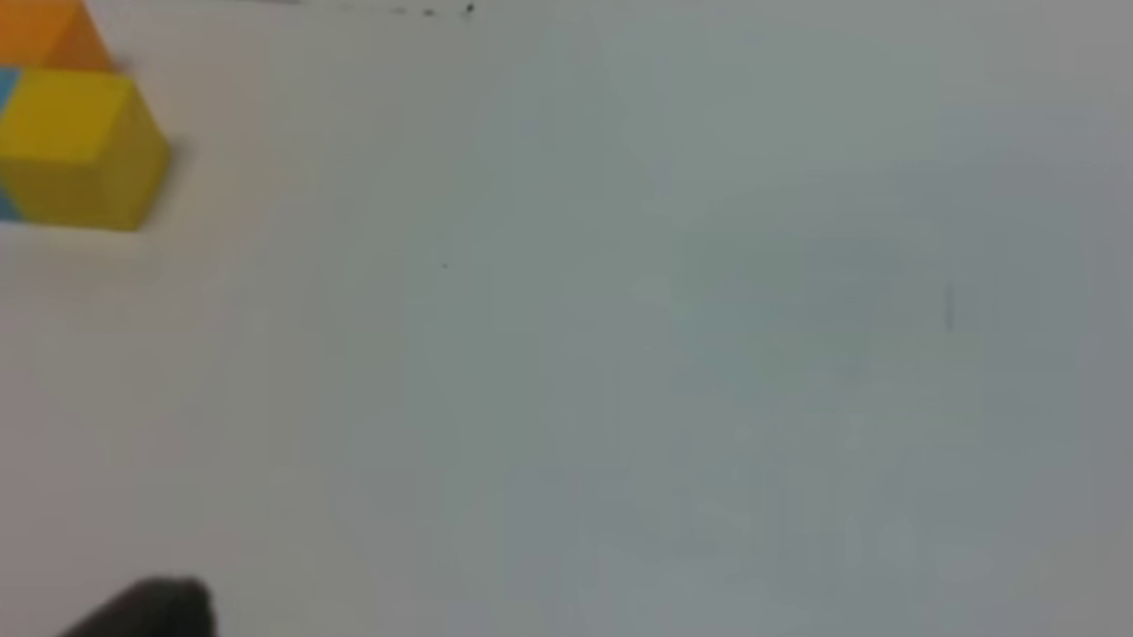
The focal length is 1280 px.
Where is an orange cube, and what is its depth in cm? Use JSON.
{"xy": [49, 30], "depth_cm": 46.4}
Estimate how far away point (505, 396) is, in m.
0.412
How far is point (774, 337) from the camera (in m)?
0.427
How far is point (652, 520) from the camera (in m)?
0.384
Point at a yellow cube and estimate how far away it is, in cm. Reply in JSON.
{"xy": [80, 141], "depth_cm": 43.2}
